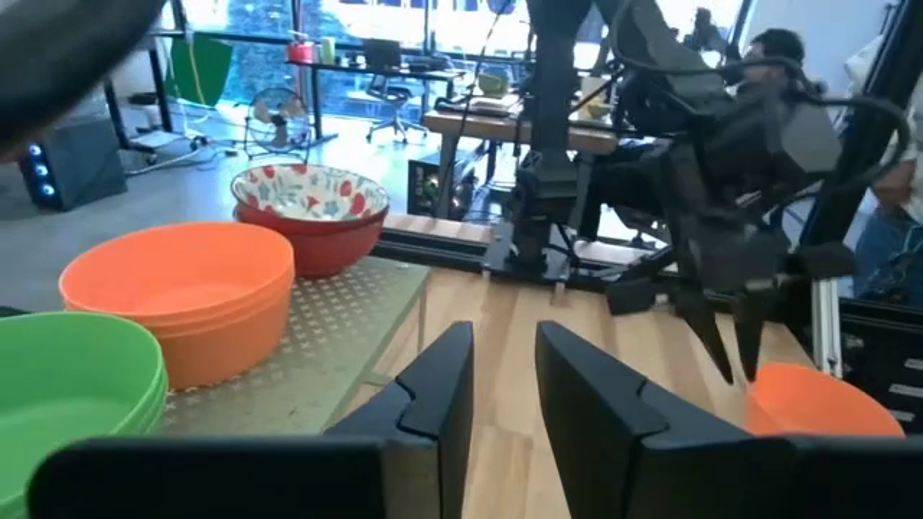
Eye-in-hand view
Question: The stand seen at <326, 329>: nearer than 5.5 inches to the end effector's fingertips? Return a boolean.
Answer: False

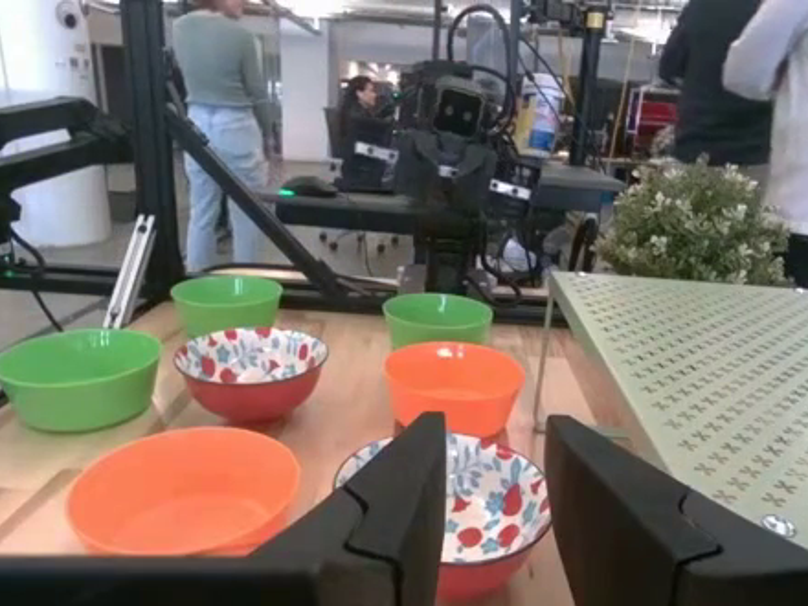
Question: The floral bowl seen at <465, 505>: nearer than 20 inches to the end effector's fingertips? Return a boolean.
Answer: True

